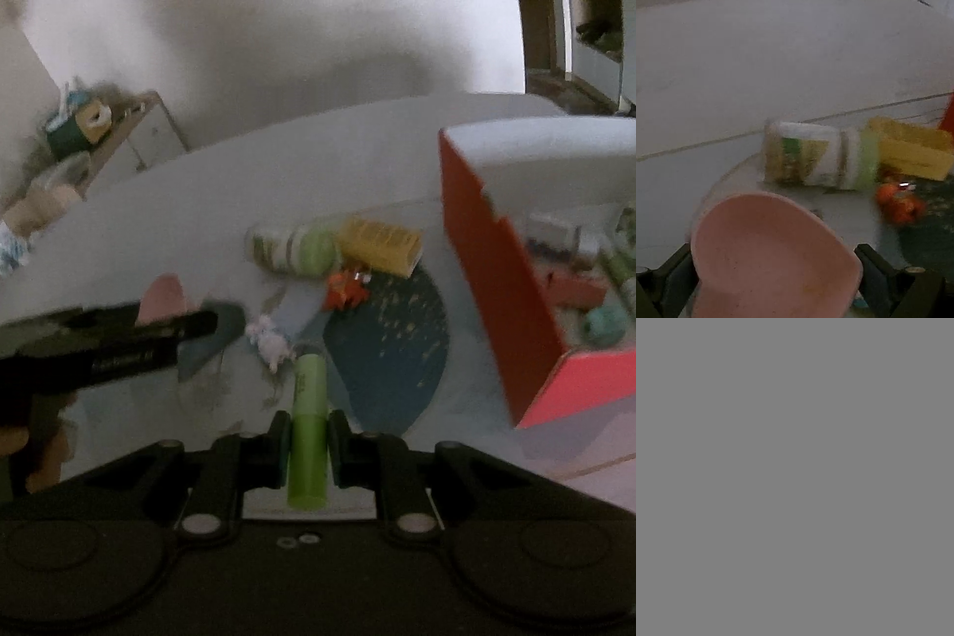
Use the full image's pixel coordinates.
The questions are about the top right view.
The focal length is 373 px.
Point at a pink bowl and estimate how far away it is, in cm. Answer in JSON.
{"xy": [770, 274], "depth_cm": 12.0}
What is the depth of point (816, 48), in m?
0.425
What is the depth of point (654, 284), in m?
0.098
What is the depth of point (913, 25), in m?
0.518
